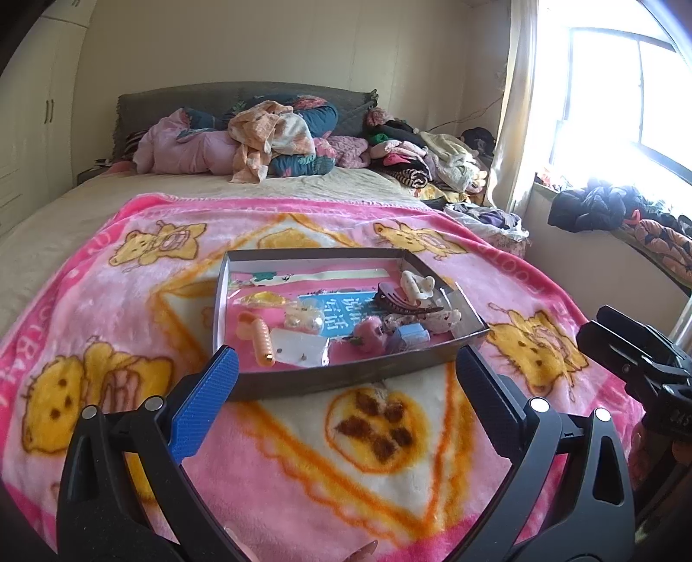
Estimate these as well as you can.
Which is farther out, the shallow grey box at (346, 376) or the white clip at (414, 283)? the white clip
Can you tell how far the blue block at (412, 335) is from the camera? ~25.3 centimetres
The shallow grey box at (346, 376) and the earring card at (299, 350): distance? ~5.3 centimetres
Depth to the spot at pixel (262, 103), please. ~108.1 centimetres
